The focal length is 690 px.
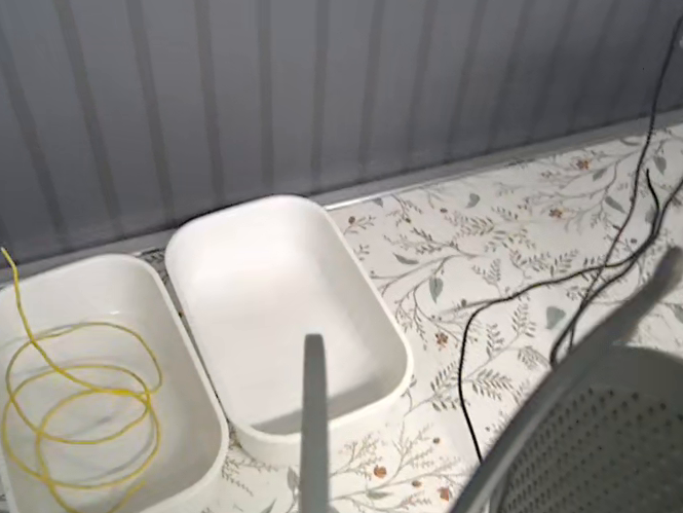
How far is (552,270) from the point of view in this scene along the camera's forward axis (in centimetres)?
73.4

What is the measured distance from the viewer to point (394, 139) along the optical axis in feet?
2.663

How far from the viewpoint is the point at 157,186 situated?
729 mm

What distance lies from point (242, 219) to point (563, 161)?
1.320 feet

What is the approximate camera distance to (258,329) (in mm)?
654

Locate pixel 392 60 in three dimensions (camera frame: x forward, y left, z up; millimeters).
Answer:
(741, -50, 183)

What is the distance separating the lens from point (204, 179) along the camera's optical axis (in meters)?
0.748

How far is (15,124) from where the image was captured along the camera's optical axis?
0.627 metres

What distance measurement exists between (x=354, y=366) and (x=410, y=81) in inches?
12.00

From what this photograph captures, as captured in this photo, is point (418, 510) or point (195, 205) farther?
point (195, 205)

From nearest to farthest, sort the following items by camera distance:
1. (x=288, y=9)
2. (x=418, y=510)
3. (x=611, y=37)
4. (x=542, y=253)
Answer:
(x=418, y=510) → (x=288, y=9) → (x=542, y=253) → (x=611, y=37)

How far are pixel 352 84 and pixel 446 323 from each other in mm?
251

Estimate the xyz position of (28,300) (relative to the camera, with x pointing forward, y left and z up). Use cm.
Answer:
(59.5, 27.6, -3.8)

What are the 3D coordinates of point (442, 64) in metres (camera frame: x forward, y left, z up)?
(0.770, -0.104, 0.185)

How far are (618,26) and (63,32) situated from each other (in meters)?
0.593

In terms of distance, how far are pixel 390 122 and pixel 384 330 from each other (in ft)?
0.903

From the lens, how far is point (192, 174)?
73.9 cm

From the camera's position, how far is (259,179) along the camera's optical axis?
2.544ft

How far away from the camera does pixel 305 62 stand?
0.703m

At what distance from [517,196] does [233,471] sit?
442mm

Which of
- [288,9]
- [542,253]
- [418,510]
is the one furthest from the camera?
[542,253]

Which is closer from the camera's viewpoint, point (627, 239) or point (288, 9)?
point (288, 9)

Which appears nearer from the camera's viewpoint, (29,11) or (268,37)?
(29,11)
